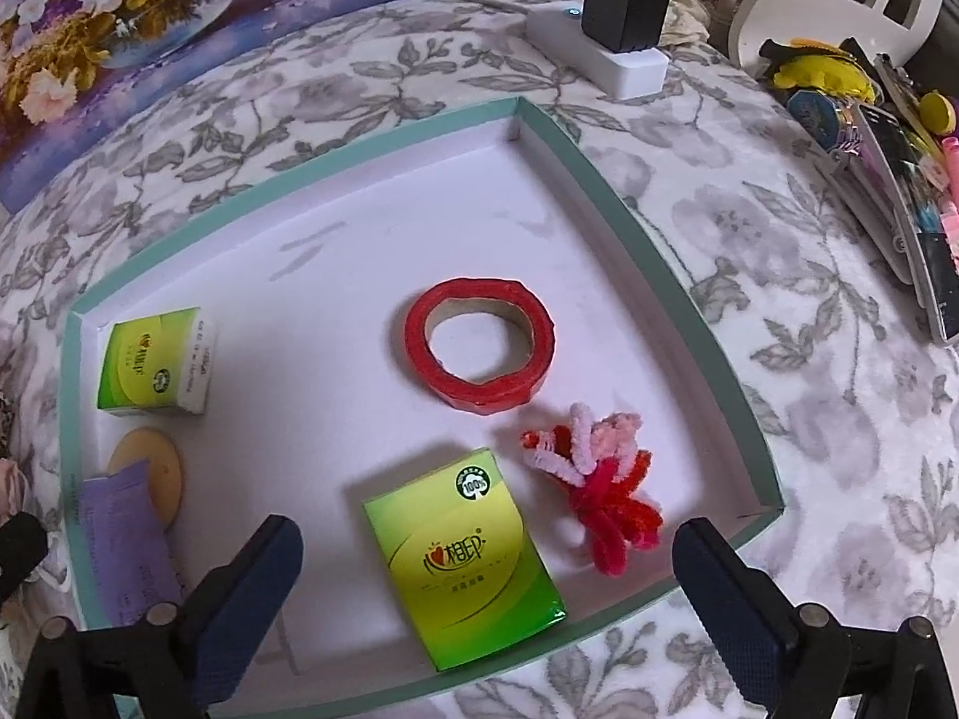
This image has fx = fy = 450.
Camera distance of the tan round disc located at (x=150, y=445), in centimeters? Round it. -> 16
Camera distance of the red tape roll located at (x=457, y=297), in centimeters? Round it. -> 17
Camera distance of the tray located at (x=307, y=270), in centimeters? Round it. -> 20
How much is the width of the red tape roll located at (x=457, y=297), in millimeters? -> 56
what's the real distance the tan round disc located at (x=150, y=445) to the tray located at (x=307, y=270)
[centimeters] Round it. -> 11
